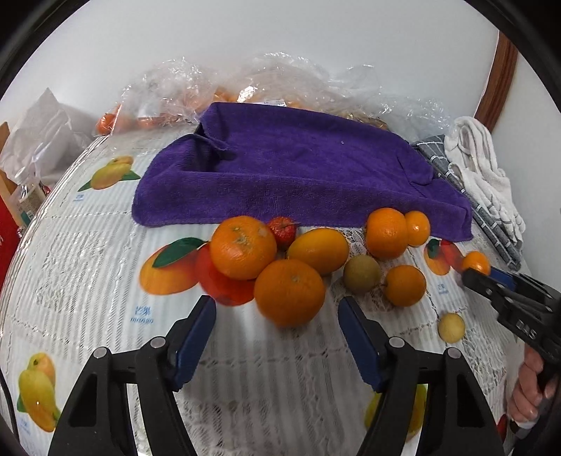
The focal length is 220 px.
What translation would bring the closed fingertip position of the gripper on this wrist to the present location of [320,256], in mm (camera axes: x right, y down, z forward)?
(27, -26, 3)

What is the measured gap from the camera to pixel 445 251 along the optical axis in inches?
7.53

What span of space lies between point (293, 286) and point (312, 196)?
0.260 ft

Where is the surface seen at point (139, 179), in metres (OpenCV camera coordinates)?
(-0.145, -0.067, 0.187)

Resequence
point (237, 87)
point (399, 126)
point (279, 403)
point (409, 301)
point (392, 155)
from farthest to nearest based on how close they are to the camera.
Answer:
1. point (399, 126)
2. point (392, 155)
3. point (237, 87)
4. point (409, 301)
5. point (279, 403)

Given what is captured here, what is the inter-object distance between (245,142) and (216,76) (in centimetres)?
17.9

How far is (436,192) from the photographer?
0.243 metres

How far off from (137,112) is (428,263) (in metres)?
0.432

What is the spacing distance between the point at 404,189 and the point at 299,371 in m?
0.252

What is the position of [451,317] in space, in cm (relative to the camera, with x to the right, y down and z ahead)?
(13.5, 5.8, 12.0)

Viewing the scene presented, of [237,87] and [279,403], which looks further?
[237,87]

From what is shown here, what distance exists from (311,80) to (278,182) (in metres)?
0.292

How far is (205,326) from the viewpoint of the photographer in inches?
3.69

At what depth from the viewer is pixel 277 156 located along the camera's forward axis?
0.234 m

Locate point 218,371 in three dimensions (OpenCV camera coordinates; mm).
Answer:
(-32, 70, 100)

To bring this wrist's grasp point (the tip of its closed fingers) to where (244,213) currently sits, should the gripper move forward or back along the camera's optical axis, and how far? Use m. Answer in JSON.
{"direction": "forward", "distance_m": 0.031}

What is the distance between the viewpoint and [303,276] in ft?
0.370

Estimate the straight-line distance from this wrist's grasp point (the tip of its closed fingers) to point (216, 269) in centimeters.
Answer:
4.5

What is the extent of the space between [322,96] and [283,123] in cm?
10.8

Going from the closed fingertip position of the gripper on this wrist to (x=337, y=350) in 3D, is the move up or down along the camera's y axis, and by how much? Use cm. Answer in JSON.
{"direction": "down", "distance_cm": 3.1}

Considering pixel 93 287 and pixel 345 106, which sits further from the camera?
pixel 345 106

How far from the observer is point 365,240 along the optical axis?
0.164 meters

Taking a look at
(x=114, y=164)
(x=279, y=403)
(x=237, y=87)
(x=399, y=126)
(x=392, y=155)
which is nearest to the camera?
(x=279, y=403)

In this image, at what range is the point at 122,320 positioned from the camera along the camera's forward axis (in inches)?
4.09

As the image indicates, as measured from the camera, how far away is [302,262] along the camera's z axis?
4.80 inches

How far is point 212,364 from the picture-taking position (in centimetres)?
10.1

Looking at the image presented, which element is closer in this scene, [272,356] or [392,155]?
[272,356]
